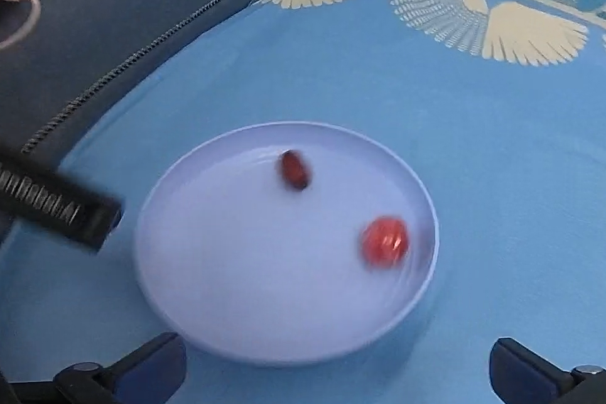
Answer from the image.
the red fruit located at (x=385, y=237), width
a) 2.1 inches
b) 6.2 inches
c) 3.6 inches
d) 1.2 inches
d
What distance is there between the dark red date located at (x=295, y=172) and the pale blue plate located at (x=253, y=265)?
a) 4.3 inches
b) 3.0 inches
b
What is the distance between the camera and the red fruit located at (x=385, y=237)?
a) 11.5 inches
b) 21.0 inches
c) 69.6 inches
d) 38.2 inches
a
